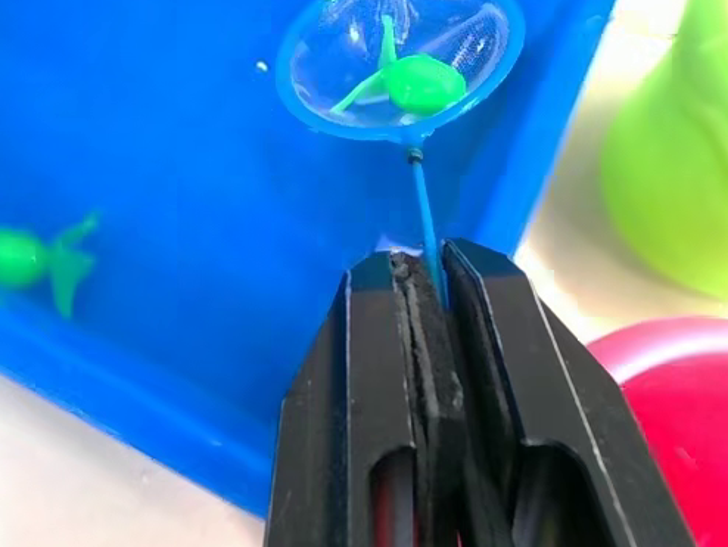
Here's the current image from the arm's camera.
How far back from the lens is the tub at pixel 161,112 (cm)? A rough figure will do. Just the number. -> 20
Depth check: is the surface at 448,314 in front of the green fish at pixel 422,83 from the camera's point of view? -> yes
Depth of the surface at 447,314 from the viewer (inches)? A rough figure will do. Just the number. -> 3
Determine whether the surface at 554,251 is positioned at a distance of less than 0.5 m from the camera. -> yes
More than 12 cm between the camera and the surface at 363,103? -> yes
